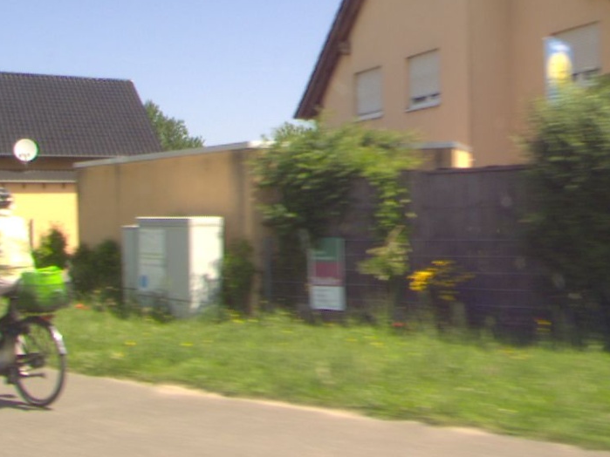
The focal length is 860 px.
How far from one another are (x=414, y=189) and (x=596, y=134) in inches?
113

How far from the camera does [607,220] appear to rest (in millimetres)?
9269

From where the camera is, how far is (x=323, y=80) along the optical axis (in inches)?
929

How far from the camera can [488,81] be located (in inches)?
712

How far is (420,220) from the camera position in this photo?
11.4 meters

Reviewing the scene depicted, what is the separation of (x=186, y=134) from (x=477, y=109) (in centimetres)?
6210

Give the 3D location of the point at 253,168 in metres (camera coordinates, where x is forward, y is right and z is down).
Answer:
(12.96, -0.72, -0.86)

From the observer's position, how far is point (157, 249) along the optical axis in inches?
541

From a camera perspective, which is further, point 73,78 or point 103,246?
point 73,78

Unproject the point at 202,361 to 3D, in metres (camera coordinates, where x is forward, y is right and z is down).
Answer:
(8.58, -0.96, 1.24)

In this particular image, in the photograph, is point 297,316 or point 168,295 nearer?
point 297,316

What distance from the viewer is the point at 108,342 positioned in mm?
9876

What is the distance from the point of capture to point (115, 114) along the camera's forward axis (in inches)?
1670

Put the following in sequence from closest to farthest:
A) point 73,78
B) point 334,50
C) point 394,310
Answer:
point 394,310, point 334,50, point 73,78

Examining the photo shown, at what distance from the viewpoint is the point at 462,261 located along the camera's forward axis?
11.0 metres

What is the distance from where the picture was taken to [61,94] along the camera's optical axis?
42.7 meters

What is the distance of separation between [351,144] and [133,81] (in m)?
35.1

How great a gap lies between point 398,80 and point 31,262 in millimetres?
14283

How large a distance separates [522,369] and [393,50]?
14.3 meters

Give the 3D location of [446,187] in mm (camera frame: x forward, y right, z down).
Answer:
(11127, 1876, -530)

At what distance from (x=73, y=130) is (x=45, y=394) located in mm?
34296

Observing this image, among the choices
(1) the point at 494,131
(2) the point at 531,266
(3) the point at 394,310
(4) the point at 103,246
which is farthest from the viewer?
(1) the point at 494,131

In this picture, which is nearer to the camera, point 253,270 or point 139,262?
point 253,270
